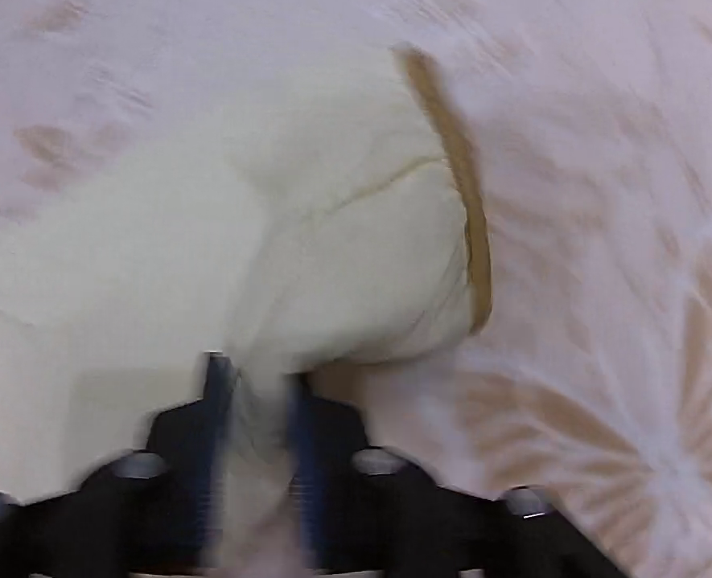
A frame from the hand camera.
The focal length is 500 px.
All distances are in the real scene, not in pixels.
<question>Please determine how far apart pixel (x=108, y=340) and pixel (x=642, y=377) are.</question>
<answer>Approximately 187 mm.</answer>
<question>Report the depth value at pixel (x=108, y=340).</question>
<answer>Approximately 168 mm.</answer>
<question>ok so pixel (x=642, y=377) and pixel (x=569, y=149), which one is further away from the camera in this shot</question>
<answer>Pixel (x=569, y=149).</answer>
